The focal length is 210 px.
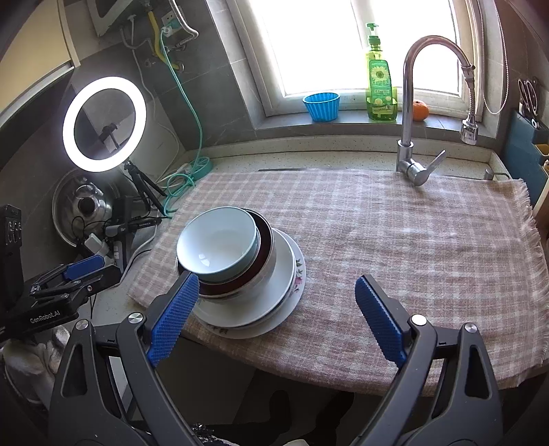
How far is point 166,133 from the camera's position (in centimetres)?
72.1

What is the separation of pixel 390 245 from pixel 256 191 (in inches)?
12.86

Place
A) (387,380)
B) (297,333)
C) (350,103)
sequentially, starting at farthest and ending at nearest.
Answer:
(350,103) > (297,333) > (387,380)

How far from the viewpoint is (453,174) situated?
1.333 ft

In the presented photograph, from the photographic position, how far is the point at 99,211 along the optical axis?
1.907ft

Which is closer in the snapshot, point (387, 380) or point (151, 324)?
point (151, 324)

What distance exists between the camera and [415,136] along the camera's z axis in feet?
1.55

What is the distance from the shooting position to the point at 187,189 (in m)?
0.68

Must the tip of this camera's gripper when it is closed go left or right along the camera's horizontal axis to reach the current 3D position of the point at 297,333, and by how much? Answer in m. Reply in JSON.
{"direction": "right", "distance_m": 0.030}

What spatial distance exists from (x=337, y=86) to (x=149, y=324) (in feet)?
2.46

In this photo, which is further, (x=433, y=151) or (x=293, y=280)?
(x=433, y=151)

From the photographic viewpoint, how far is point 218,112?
0.64 metres

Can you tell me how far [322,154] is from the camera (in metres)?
0.61

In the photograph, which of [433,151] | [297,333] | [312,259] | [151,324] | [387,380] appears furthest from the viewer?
[433,151]

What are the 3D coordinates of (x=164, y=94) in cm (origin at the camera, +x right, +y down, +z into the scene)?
(-41.9, -46.3, 62.3)

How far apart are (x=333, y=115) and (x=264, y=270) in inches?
20.19

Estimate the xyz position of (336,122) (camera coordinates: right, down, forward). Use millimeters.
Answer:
(176, -271, 551)

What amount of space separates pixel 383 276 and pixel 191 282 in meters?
0.28

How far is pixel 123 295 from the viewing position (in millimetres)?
426

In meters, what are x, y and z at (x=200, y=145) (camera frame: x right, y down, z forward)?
(-0.249, -0.237, 0.646)

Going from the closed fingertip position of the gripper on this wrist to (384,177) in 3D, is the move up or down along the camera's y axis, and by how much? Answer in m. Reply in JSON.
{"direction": "up", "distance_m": 0.124}

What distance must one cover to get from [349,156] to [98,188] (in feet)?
3.02

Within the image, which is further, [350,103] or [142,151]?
[142,151]

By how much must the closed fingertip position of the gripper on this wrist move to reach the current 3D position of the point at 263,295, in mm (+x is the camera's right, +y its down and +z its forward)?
(-16, 66, 133)

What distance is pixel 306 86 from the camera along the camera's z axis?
0.62m

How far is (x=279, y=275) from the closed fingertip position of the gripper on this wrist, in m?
0.16

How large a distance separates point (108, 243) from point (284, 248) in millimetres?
610
